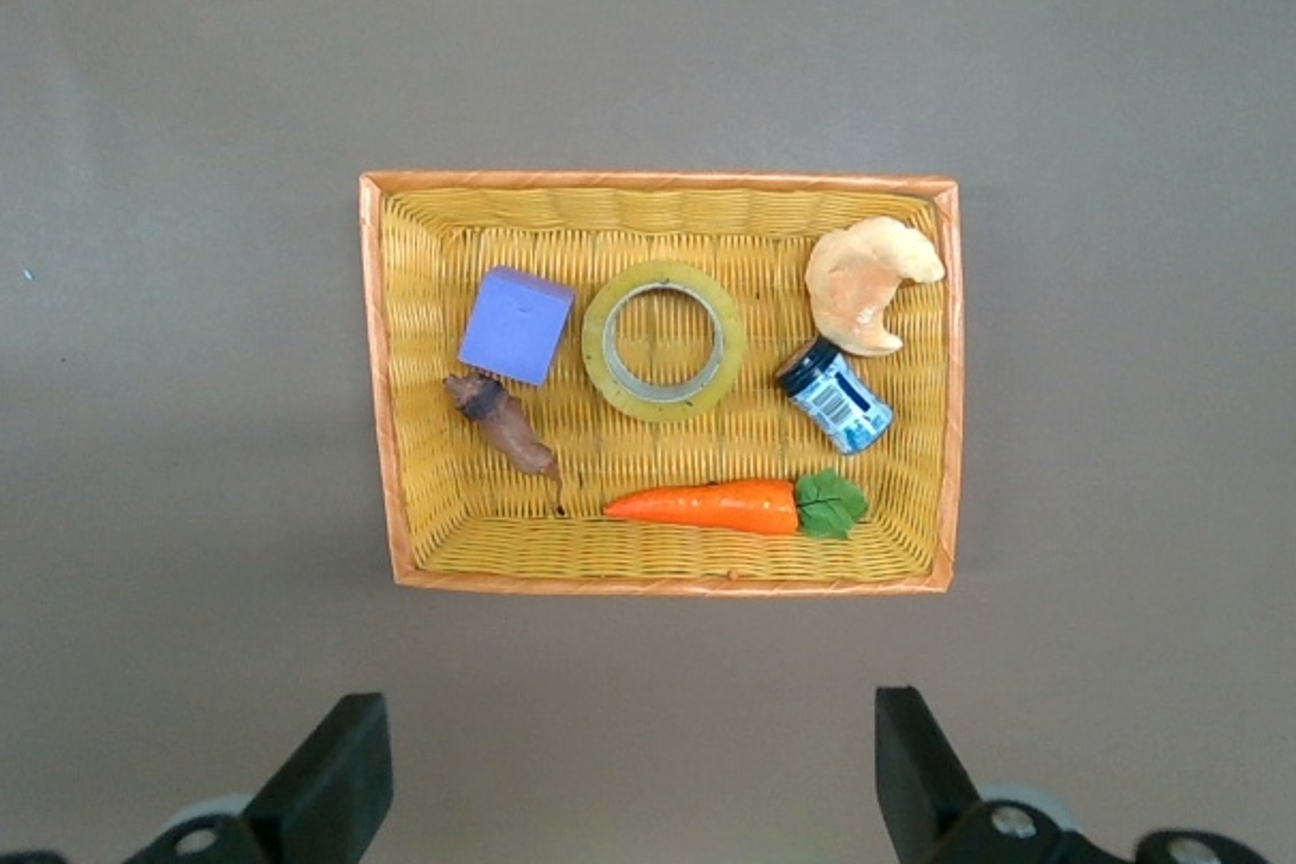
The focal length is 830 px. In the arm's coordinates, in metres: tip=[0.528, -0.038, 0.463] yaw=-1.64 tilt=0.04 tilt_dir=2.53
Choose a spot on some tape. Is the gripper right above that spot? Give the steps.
Tape: pixel (653, 403)
Where the gripper would land: (679, 397)
Gap right in the picture: about -0.019 m
Gap up in the picture: about -0.003 m
Picture right, in the arm's axes = (cos(yaw), sin(yaw)) = (cos(-1.64), sin(-1.64)) = (-0.069, -0.998)
Picture up, in the arm's axes = (-sin(yaw), cos(yaw)) = (0.998, -0.069)
Move = gap right * picture right + gap up * picture up = -0.019 * (-0.069, -0.998) + (-0.003) * (0.998, -0.069) = (-0.002, 0.019) m
Target = tip + move = (0.528, -0.038) + (-0.002, 0.019) = (0.526, -0.019) m
Distance to move = sqrt((-0.002)^2 + 0.019^2) = 0.019 m
Lined up (within 0.02 m)? 0.019 < 0.02, so yes
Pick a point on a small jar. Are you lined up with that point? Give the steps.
Small jar: pixel (820, 381)
Where the gripper would land: (679, 397)
Gap right in the picture: about 0.098 m
Gap up in the picture: about 0.011 m
Picture right, in the arm's axes = (cos(yaw), sin(yaw)) = (cos(-1.64), sin(-1.64)) = (-0.069, -0.998)
Picture up, in the arm's axes = (-sin(yaw), cos(yaw)) = (0.998, -0.069)
Move = gap right * picture right + gap up * picture up = 0.098 * (-0.069, -0.998) + 0.011 * (0.998, -0.069) = (0.004, -0.099) m
Target = tip + move = (0.528, -0.038) + (0.004, -0.099) = (0.532, -0.137) m
Distance to move = sqrt(0.004^2 + (-0.099)^2) = 0.099 m
Lined up (within 0.02 m)? 0.099 >= 0.02, so no
